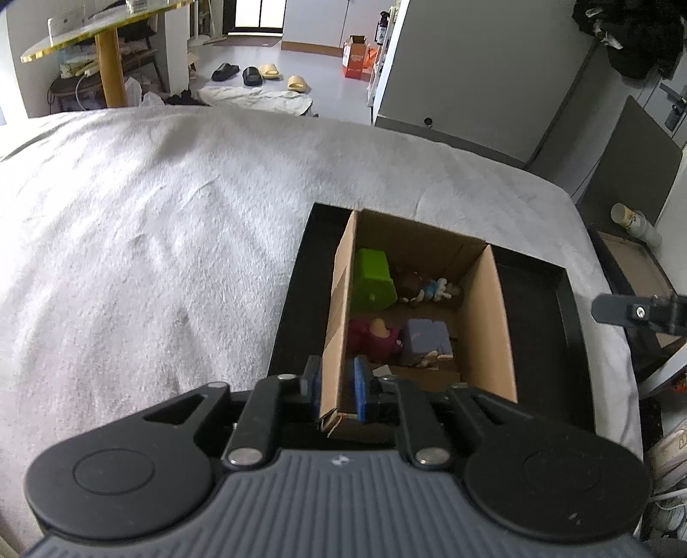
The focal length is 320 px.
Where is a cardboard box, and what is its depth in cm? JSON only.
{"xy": [354, 49], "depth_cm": 165.7}
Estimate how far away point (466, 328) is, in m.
0.328
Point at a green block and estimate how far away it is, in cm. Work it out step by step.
Pixel: (373, 285)
Edges: (373, 250), (373, 310)
Apparent span = 310 - 250 = 60 px
Physical span ≈ 6.4 cm
Depth = focal length · physical span / apparent span = 320 · 6.4 / 60 = 34.1 cm
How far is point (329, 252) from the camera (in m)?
0.395
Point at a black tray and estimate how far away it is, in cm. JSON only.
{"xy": [547, 344], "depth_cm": 37.7}
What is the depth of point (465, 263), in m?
0.343
